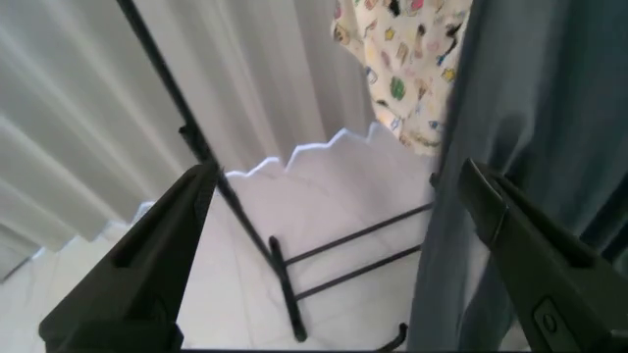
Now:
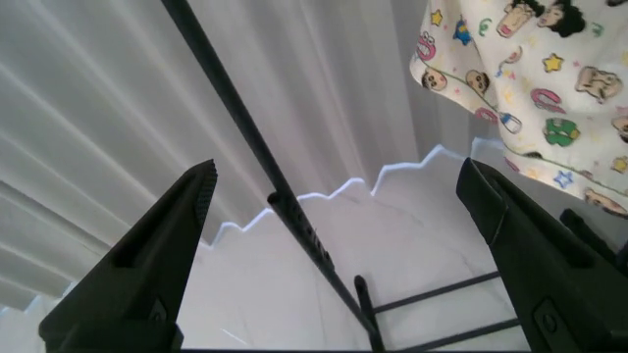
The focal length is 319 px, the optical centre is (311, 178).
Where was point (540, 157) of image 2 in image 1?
[385, 105]
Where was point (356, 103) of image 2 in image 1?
[269, 85]
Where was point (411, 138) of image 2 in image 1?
[318, 120]
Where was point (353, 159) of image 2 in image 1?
[268, 138]
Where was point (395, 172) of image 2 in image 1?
[307, 151]
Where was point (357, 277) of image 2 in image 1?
[271, 238]
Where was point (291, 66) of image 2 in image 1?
[209, 47]
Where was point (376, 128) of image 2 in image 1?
[287, 110]
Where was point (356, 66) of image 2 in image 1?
[267, 52]
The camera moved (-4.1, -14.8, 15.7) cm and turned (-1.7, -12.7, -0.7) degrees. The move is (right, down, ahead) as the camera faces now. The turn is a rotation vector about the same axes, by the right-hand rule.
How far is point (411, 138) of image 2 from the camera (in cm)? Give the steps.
Match in image 1: (318, 120)
Lens distortion: small
With the camera's turn undone = (318, 120) rotated by (1.7, 12.7, 0.7) degrees = (391, 109)
Disparity in y = 109 - 138 = -29 px
Pixels from centre = 109 - 178 = -69 px
Depth = (focal length * move down - pixels from centre * move ahead) / disparity = (319 * (-14.8) - (-69) * 15.7) / (-29) = (-4721.2 - (-1083.3)) / (-29) = -3637.9 / (-29) = 125.4 cm
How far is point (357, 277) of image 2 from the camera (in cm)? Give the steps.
Match in image 1: (271, 238)
Lens distortion: small
With the camera's turn undone = (271, 238) rotated by (1.7, 12.7, 0.7) degrees = (341, 228)
Disparity in y = 228 - 277 = -49 px
Pixels from centre = 228 - 178 = 50 px
Depth = (focal length * move down - pixels from centre * move ahead) / disparity = (319 * (-14.8) - 50 * 15.7) / (-49) = (-4721.2 - 785) / (-49) = -5506.2 / (-49) = 112.4 cm
